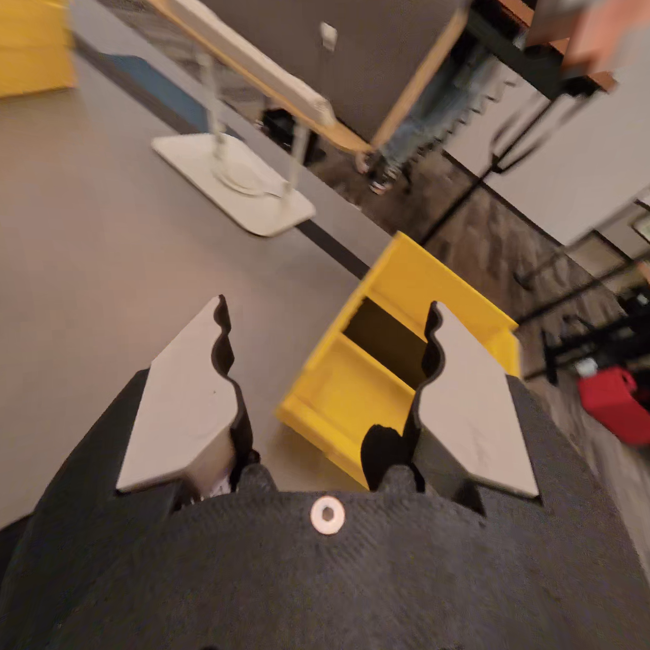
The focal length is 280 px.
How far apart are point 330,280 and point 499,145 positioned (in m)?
4.237

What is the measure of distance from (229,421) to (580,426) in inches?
98.08

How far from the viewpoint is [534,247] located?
3.440 metres

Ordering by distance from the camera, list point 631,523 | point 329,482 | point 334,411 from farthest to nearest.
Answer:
point 631,523, point 334,411, point 329,482

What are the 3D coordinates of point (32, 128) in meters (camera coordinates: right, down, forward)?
(-0.360, -0.241, 0.344)

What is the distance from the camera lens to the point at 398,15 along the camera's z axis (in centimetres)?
32.2

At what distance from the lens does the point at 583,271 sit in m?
3.856

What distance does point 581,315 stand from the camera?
115.27 inches

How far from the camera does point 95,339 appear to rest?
0.255 m

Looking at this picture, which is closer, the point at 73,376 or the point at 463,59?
the point at 73,376

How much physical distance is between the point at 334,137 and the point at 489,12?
1.427 metres

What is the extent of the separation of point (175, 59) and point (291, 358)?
2752mm

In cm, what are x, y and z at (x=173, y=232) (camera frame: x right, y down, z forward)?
(-19.2, -11.8, 35.4)

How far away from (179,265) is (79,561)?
33.3 cm

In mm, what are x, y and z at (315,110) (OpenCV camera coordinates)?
(-10, -242, 314)

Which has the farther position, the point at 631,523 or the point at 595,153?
the point at 595,153

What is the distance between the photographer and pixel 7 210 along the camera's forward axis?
0.922ft

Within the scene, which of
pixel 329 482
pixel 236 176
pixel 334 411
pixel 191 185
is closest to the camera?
pixel 329 482

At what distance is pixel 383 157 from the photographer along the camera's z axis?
2298 mm

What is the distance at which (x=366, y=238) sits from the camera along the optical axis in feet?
1.793

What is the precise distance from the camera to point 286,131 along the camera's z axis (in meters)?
1.904

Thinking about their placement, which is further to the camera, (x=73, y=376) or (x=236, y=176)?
(x=236, y=176)

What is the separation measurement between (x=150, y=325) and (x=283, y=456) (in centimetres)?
18.6
